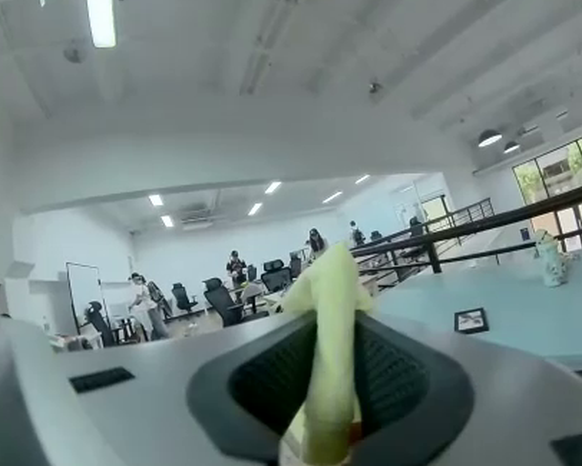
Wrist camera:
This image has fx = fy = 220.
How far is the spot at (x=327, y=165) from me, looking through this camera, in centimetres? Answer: 303.9 cm
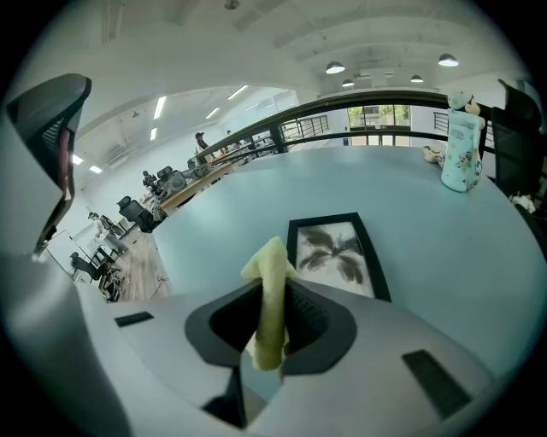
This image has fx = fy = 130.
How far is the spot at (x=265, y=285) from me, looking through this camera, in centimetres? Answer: 9.0 cm
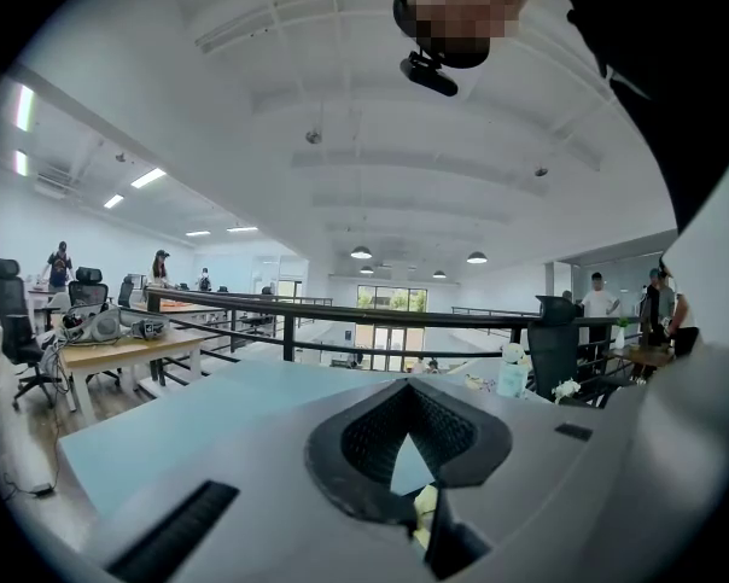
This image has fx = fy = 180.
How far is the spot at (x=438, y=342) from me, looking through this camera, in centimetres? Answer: 630.8 cm
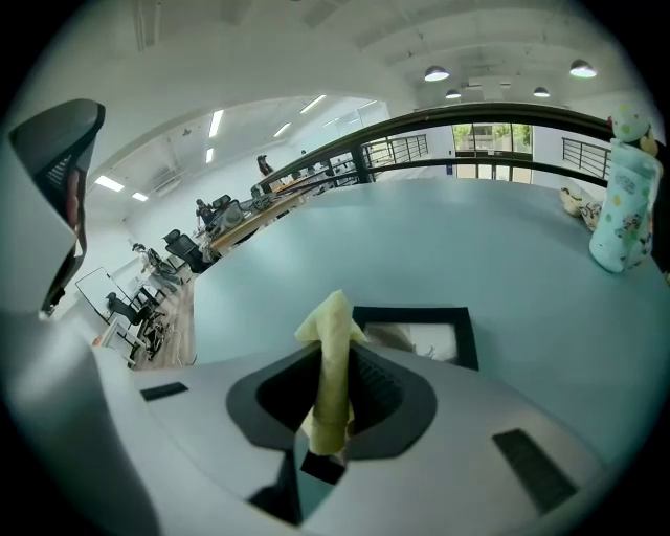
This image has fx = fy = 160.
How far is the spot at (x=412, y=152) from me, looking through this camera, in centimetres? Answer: 468.6 cm
